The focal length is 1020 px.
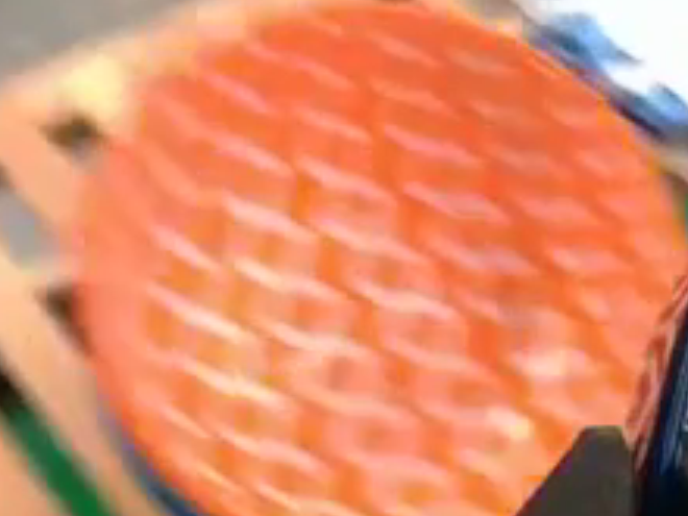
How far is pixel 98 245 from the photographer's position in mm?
191

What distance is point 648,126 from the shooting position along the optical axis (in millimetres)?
271

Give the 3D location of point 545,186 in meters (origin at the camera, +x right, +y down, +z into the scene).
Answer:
(0.043, -0.015, 0.211)

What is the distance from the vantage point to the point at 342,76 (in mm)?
211

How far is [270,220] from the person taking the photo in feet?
0.667

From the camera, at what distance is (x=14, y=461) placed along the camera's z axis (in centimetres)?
25.3

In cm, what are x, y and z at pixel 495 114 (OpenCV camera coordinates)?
(3.2, -3.0, 21.3)

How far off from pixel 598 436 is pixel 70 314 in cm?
20.2

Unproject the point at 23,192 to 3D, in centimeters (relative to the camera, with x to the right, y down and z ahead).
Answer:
(-8.1, -1.7, 28.7)

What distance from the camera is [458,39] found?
0.706 feet

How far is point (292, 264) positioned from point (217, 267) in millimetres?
14

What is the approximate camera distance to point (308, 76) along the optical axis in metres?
0.210

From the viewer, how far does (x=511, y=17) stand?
337 mm

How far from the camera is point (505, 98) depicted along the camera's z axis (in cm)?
21.4
